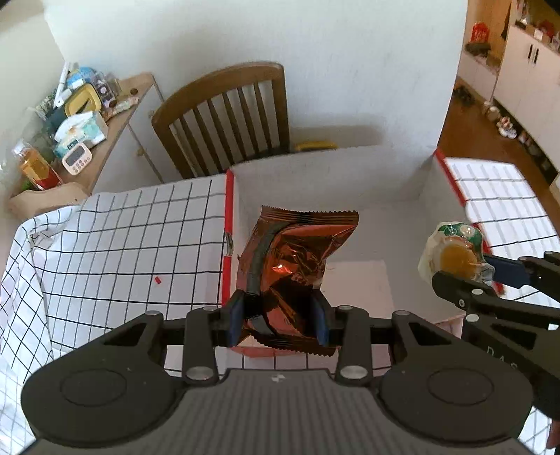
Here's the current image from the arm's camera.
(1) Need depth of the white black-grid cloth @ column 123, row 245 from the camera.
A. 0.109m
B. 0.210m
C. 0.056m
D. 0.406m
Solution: D
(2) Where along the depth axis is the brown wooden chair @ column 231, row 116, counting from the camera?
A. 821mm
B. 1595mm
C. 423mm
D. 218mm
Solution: A
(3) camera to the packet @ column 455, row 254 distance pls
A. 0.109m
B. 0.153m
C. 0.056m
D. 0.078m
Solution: B
